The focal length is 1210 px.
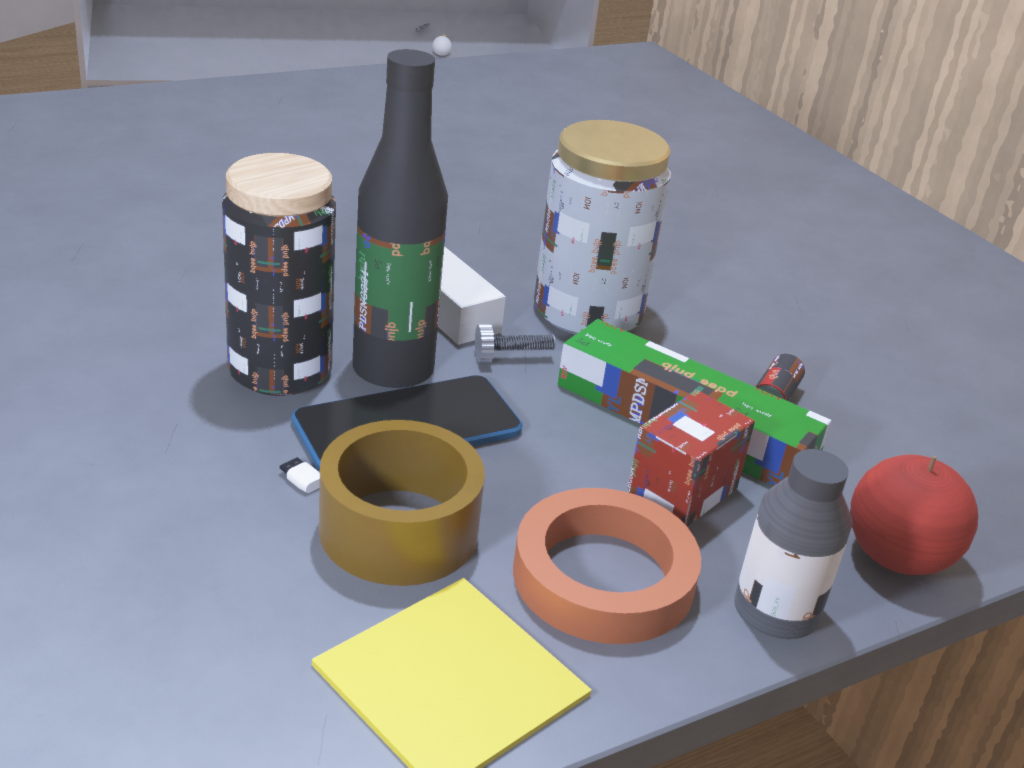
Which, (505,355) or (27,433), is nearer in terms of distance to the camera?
(27,433)

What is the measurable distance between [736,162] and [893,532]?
2.097 feet

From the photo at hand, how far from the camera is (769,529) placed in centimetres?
66.7

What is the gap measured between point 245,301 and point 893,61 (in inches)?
30.00

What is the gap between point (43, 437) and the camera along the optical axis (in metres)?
0.778

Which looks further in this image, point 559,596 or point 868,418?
point 868,418

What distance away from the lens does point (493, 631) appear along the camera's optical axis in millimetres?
671

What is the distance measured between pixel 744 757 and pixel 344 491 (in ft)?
3.204

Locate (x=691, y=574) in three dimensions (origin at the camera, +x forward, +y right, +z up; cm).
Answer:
(69.8, 10.3, -10.9)

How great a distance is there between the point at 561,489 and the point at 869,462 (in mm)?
226

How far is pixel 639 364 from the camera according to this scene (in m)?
0.854

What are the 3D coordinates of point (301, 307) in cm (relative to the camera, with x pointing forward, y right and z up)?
(80.2, -13.9, 5.1)

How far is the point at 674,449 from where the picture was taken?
746 millimetres

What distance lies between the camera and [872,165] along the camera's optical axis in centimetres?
128.6

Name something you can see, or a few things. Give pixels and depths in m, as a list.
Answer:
- box [670,378]: 0.843 m
- plug [301,474]: 0.760 m

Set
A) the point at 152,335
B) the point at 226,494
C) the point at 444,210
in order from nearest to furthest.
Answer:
the point at 226,494 → the point at 444,210 → the point at 152,335

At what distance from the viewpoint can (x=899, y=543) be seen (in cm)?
71.9

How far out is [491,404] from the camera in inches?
33.30
